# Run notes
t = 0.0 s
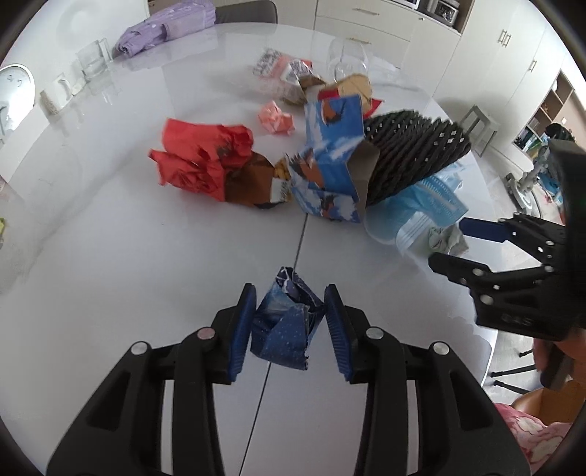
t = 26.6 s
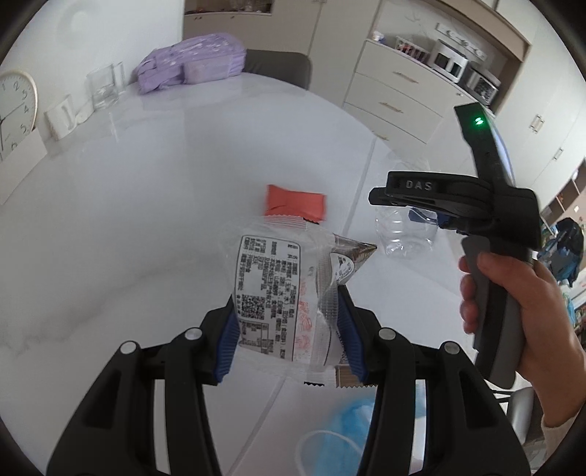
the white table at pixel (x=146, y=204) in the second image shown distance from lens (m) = 0.256
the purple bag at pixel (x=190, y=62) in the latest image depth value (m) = 0.424
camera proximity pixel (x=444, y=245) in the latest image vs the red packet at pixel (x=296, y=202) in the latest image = red packet at pixel (x=296, y=202) in the latest image
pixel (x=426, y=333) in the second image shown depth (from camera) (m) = 0.232
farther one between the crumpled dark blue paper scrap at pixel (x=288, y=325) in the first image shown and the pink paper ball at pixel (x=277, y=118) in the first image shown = pink paper ball
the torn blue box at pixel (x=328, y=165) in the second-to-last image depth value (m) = 0.129
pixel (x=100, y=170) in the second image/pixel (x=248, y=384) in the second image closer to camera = pixel (x=248, y=384) in the second image
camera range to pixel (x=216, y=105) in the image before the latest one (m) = 0.234
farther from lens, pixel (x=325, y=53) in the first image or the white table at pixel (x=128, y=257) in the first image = pixel (x=325, y=53) in the first image
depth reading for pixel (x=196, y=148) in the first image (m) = 0.140
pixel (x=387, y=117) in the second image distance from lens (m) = 1.546
